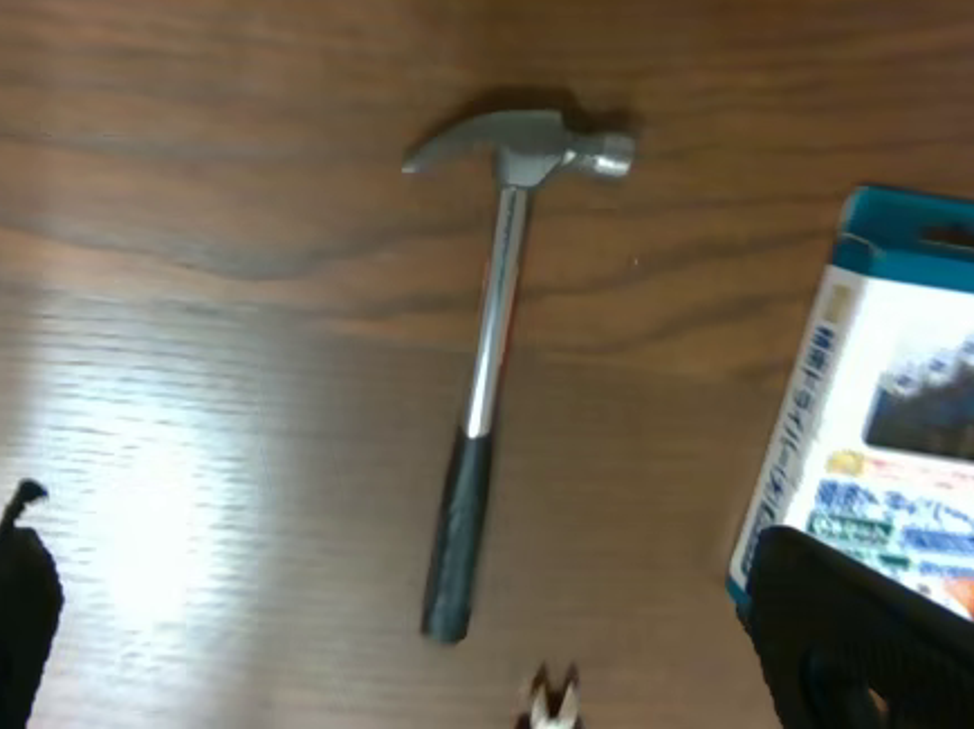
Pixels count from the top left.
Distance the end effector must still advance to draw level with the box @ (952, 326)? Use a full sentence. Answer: Only counting the approach direction, the box @ (952, 326) is forward of the fingertip plane by 13cm.
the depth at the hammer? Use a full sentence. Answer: Seen from the camera, the hammer lies at a depth of 21cm.
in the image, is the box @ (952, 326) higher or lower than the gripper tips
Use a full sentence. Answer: In the image, the box @ (952, 326) appears higher than the gripper tips.
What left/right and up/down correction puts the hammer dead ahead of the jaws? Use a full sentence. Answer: The planar move that aligns the end effector with the hammer is 4cm to the right and 3cm up.
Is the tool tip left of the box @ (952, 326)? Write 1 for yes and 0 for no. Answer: 1
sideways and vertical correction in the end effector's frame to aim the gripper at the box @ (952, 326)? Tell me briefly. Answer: Move the gripper 17cm to the right and 2cm down.
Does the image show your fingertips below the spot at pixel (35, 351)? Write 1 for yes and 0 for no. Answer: 1.
